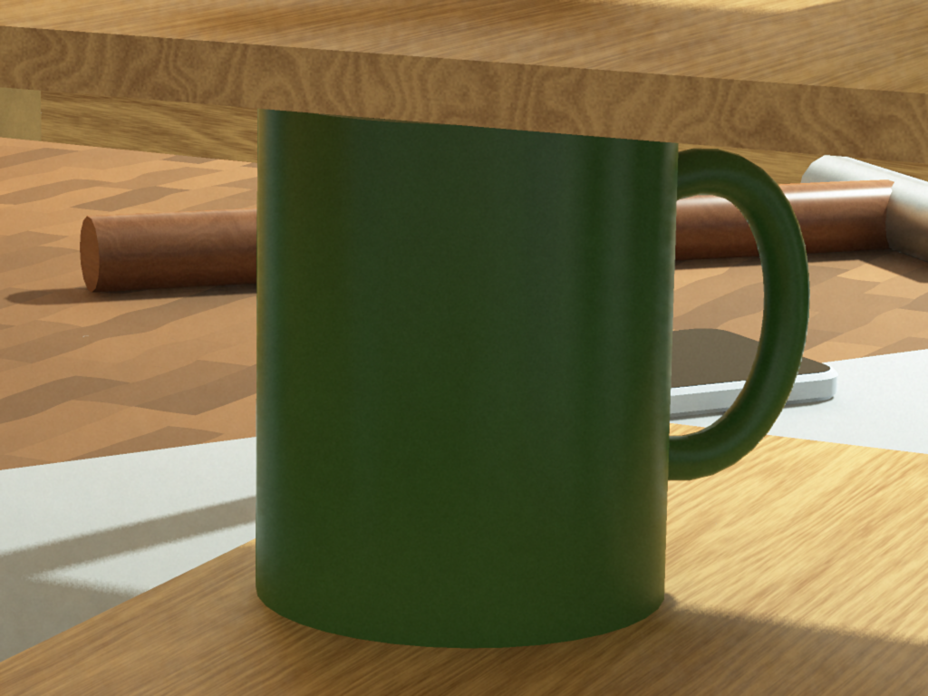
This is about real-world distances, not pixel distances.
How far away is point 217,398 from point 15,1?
34.2cm

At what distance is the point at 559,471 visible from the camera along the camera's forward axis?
0.647 m

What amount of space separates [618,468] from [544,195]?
6.0cm

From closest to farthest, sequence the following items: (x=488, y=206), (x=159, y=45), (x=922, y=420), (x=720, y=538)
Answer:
(x=159, y=45) → (x=488, y=206) → (x=720, y=538) → (x=922, y=420)

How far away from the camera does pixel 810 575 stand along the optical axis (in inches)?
27.83

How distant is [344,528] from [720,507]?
0.451 ft

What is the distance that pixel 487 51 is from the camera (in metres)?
0.527

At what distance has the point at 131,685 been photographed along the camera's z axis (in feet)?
2.044

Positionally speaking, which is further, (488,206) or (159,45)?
(488,206)

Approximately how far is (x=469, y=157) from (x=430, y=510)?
7.1cm

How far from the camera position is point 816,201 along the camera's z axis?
1148 millimetres

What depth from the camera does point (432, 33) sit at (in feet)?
1.803

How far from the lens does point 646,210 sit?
0.651 m

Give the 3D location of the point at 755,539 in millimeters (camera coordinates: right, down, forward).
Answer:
(65, 43, 734)

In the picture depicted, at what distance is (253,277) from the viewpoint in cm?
107.9

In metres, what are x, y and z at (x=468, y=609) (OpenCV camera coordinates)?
(0.001, 0.052, 0.648)

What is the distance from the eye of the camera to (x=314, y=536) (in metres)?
0.658

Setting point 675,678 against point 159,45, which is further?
point 675,678

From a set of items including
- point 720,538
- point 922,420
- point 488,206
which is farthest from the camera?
point 922,420

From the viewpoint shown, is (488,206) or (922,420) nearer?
(488,206)

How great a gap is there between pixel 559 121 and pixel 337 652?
171 millimetres

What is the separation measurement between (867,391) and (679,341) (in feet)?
0.195

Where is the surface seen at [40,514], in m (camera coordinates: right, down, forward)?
(-0.102, 0.040, 0.785)
